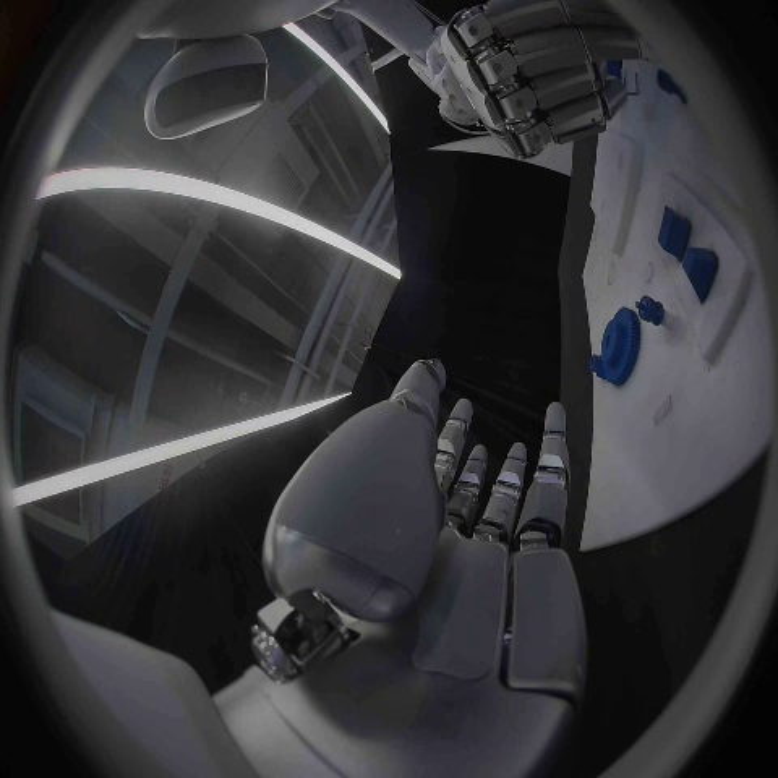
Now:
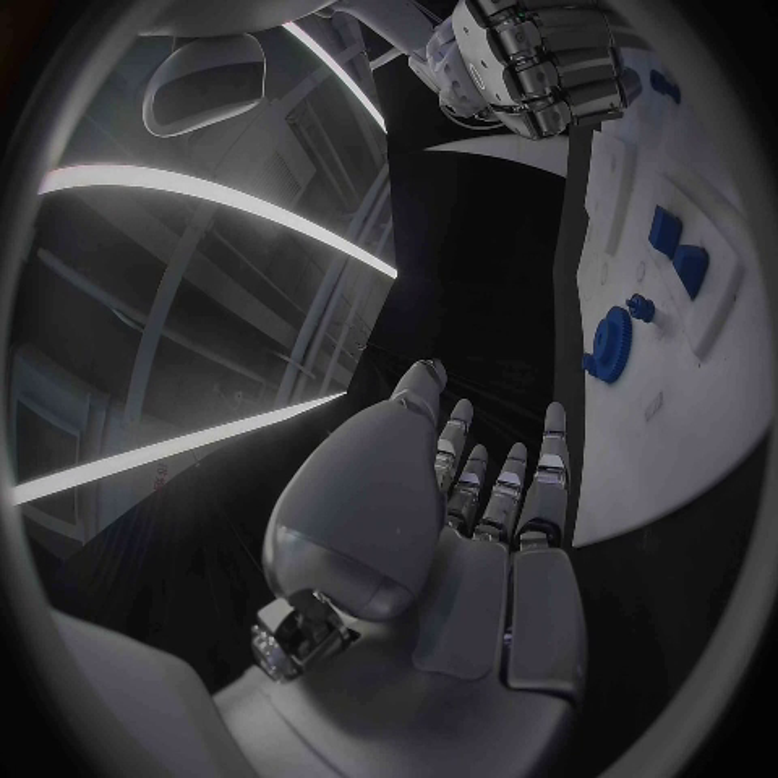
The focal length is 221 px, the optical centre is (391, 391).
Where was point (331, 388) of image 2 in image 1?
[336, 388]
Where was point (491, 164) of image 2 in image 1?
[495, 163]
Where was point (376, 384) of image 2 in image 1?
[381, 385]
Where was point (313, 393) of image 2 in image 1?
[318, 393]
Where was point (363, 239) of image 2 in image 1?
[367, 239]
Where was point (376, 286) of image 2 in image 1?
[380, 286]
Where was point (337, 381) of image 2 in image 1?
[342, 382]
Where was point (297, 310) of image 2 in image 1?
[301, 311]
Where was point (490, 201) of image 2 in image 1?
[494, 201]
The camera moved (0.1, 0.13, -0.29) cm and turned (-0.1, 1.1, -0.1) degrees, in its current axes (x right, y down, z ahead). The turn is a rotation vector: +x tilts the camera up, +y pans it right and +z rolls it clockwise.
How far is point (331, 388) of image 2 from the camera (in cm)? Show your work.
Match in image 1: (336, 388)
Lens distortion: small
Corrected for the turn = (336, 388) rotated by (0.1, -1.1, 0.1) degrees = (331, 387)
Parallax in y = 387 - 388 = -1 px, too small to triangulate
Estimated depth ≈ 315.8 cm
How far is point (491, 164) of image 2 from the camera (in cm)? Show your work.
Match in image 1: (495, 163)
Lens distortion: too large to triangulate
Estimated depth ≈ 85.7 cm
